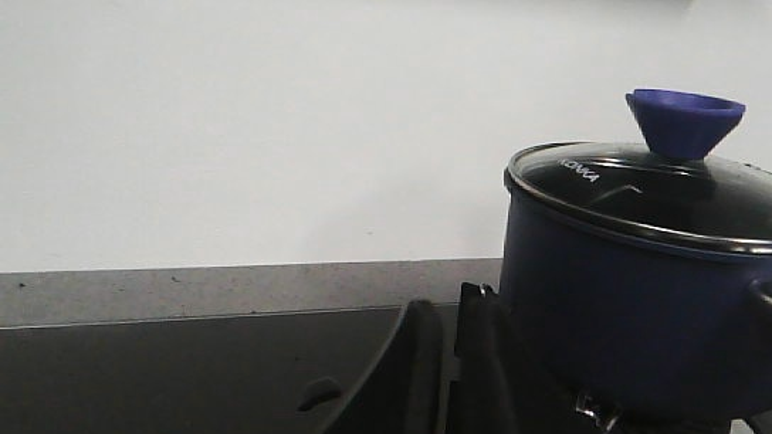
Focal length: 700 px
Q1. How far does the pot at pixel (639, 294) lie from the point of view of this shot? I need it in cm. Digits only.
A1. 30.0

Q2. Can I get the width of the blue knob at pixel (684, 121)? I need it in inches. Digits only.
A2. 1.8

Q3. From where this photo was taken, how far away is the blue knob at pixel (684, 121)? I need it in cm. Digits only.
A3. 34.2

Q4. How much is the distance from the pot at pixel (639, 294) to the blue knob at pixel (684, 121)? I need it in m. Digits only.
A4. 0.093

